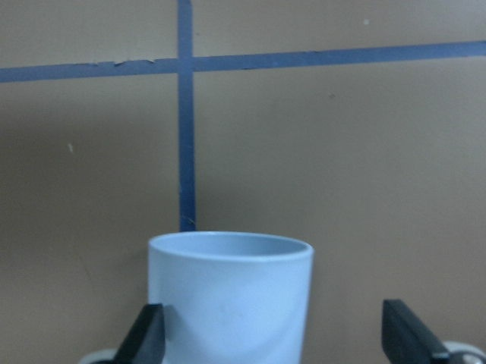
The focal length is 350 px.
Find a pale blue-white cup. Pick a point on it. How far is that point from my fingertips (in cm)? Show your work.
Where the fingertips would meet: pixel (270, 309), depth ≈ 16.0 cm
Pale blue-white cup: pixel (231, 290), depth ≈ 14.0 cm
Forward = object depth − fingertip depth = 14.0 − 16.0 = -2.0 cm
Right of the fingertips ≈ -1.7 cm
Down from the fingertips ≈ -1.5 cm
Total distance = √(forward² + right² + down²) = √((-2.0)² + (-1.7)² + (-1.5)²) = 3.0 cm
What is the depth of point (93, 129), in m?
0.22
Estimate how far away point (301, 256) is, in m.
0.17
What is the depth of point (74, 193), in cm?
21.9
